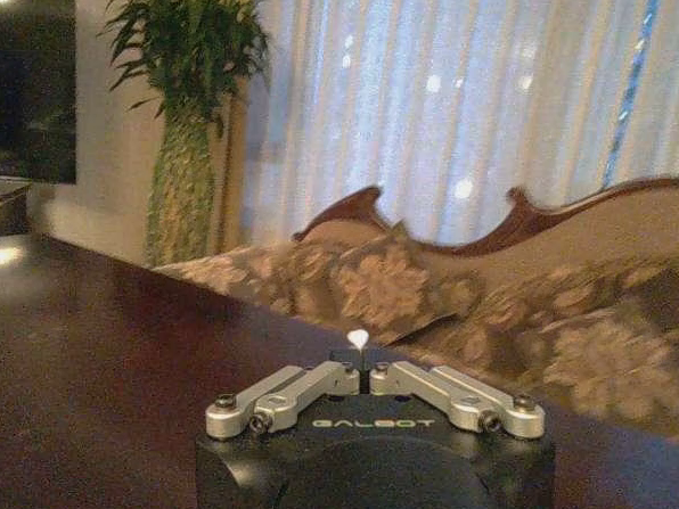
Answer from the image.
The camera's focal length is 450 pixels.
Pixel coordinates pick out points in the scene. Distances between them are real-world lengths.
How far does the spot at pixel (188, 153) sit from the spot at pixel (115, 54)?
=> approx. 1.8 feet
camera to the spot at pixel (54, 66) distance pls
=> approx. 6.8 feet
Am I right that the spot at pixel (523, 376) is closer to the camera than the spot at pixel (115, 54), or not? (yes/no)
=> yes
